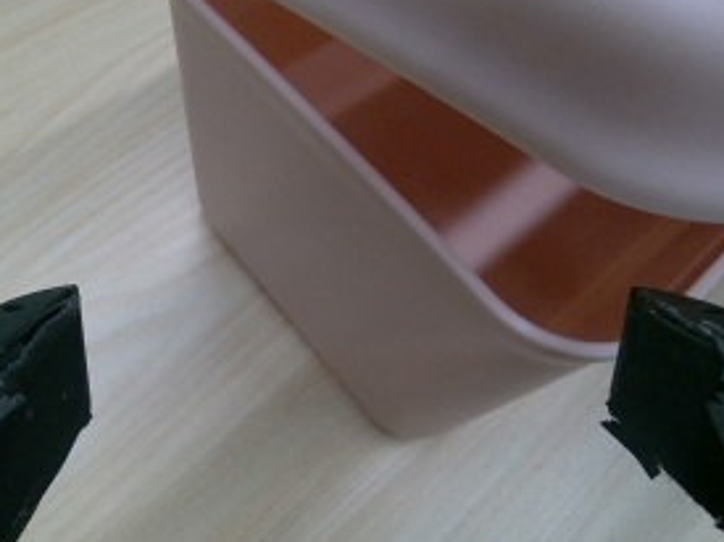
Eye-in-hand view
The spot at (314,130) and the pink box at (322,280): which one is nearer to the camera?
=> The spot at (314,130)
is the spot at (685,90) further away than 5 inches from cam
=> No
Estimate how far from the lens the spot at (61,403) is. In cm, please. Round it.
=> 8 centimeters
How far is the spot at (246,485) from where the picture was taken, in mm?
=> 206 millimeters
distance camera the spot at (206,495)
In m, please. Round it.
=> 0.20 meters
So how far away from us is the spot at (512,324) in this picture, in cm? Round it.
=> 11 centimeters
